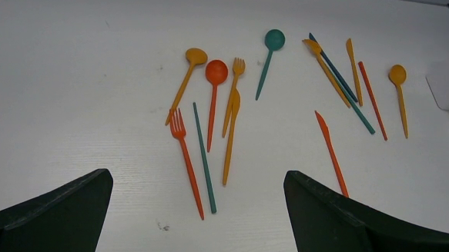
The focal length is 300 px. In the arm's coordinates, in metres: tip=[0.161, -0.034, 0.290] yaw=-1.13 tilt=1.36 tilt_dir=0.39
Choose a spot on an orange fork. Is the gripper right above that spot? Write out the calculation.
Orange fork: pixel (178, 129)
Spot straight below the gripper: (157, 249)
Offset right in the picture: about 0.017 m
Offset up in the picture: about 0.180 m
Picture right, in the arm's axes = (cos(yaw), sin(yaw)) = (cos(-1.13), sin(-1.13)) = (0.427, -0.904)
Picture up, in the arm's axes = (-sin(yaw), cos(yaw)) = (0.904, 0.427)
Move = offset right * picture right + offset up * picture up = 0.017 * (0.427, -0.904) + 0.180 * (0.904, 0.427) = (0.170, 0.061) m
Goal = tip + move = (0.161, -0.034) + (0.170, 0.061) = (0.331, 0.027) m
Length of the move = sqrt(0.170^2 + 0.061^2) = 0.181 m
Lined up (within 0.02 m)? 0.181 >= 0.02, so no
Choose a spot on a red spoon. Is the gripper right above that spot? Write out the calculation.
Red spoon: pixel (216, 71)
Spot straight below the gripper: (157, 249)
Offset right in the picture: about 0.076 m
Offset up in the picture: about 0.296 m
Picture right, in the arm's axes = (cos(yaw), sin(yaw)) = (cos(-1.13), sin(-1.13)) = (0.427, -0.904)
Picture up, in the arm's axes = (-sin(yaw), cos(yaw)) = (0.904, 0.427)
Move = offset right * picture right + offset up * picture up = 0.076 * (0.427, -0.904) + 0.296 * (0.904, 0.427) = (0.300, 0.058) m
Goal = tip + move = (0.161, -0.034) + (0.300, 0.058) = (0.461, 0.024) m
Length of the move = sqrt(0.300^2 + 0.058^2) = 0.306 m
Lined up (within 0.02 m)? 0.306 >= 0.02, so no
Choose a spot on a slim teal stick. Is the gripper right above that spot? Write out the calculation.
Slim teal stick: pixel (200, 138)
Spot straight below the gripper: (157, 249)
Offset right in the picture: about 0.054 m
Offset up in the picture: about 0.169 m
Picture right, in the arm's axes = (cos(yaw), sin(yaw)) = (cos(-1.13), sin(-1.13)) = (0.427, -0.904)
Picture up, in the arm's axes = (-sin(yaw), cos(yaw)) = (0.904, 0.427)
Move = offset right * picture right + offset up * picture up = 0.054 * (0.427, -0.904) + 0.169 * (0.904, 0.427) = (0.176, 0.023) m
Goal = tip + move = (0.161, -0.034) + (0.176, 0.023) = (0.337, -0.011) m
Length of the move = sqrt(0.176^2 + 0.023^2) = 0.177 m
Lined up (within 0.02 m)? 0.177 >= 0.02, so no
